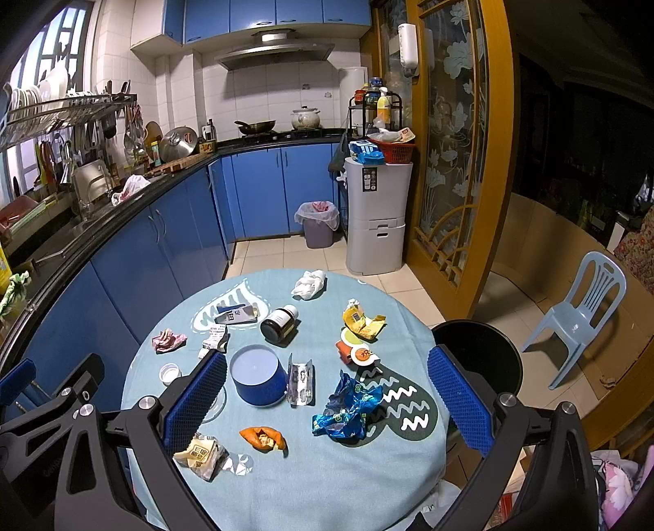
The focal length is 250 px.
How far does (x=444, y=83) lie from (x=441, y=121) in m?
0.208

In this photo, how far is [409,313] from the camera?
1.508 feet

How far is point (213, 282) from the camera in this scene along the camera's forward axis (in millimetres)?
1380

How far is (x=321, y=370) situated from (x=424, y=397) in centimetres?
16.2

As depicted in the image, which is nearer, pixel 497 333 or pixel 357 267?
pixel 497 333

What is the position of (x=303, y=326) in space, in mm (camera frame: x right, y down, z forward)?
(-42, 88, 444)

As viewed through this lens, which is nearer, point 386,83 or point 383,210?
point 383,210

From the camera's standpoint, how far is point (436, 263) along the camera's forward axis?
49.98 inches

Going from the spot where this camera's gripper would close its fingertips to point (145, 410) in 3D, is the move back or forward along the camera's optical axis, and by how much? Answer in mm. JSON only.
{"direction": "back", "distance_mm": 71}

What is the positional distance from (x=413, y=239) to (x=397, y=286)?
0.318 m

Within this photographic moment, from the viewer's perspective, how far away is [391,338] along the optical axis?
41.2 cm

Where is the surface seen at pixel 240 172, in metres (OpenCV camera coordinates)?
(-0.646, -0.783, 1.675)

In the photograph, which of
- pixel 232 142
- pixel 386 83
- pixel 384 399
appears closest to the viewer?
pixel 384 399

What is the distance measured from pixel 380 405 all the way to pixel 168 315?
0.456 meters

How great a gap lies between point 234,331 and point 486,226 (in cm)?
92.3

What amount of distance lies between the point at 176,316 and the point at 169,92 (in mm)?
2057

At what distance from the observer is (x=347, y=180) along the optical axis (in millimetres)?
1350

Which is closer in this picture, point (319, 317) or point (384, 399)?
point (384, 399)

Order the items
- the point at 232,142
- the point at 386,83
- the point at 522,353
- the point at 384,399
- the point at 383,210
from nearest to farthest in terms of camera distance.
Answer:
the point at 384,399, the point at 522,353, the point at 383,210, the point at 386,83, the point at 232,142

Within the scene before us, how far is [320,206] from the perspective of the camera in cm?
187.6

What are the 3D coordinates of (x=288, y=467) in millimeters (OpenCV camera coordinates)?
(-47, 234, 241)

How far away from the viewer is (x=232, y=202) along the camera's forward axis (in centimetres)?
180.5

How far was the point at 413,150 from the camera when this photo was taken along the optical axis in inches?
48.36

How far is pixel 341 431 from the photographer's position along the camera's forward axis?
10.35 inches

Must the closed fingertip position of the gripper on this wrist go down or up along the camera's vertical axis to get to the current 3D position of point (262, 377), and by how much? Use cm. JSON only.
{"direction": "down", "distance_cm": 9.5}

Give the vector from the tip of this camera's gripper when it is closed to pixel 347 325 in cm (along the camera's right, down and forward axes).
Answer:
(3.6, 4.9, 30.7)

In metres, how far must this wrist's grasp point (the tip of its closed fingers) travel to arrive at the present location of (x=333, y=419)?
0.202
